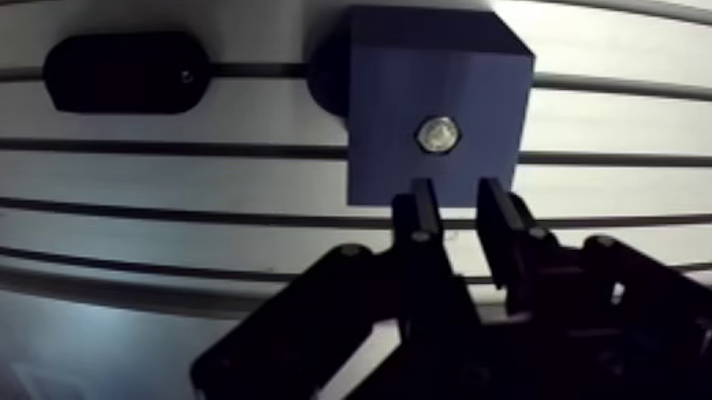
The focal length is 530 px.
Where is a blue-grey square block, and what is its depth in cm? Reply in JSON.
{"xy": [442, 60], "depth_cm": 20.2}
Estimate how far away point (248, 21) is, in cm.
26.4
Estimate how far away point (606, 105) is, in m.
0.288
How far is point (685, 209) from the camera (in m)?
0.328
